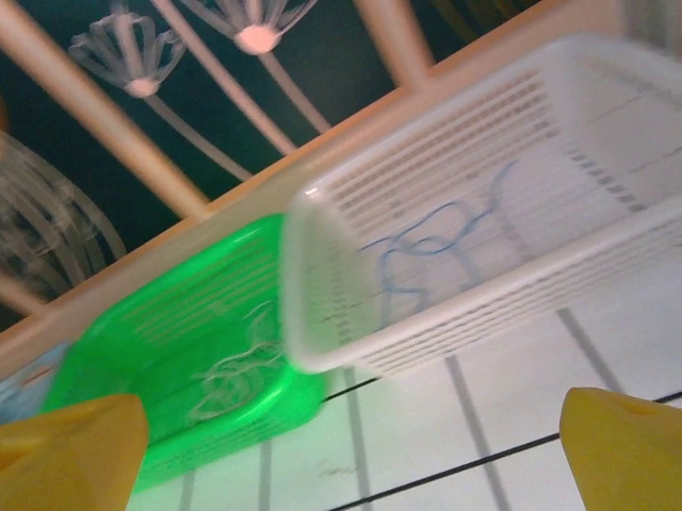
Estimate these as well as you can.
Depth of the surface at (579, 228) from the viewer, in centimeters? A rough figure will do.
Close to 38 centimeters.

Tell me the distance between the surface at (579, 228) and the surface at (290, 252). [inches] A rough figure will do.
It's about 11 inches.

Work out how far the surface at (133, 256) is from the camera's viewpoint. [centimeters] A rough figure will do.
Roughly 64 centimeters from the viewpoint.

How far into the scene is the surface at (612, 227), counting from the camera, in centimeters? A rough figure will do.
I'd estimate 25 centimeters.

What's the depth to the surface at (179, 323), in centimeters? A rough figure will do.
The depth is 59 centimeters.

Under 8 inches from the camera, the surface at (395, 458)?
No.

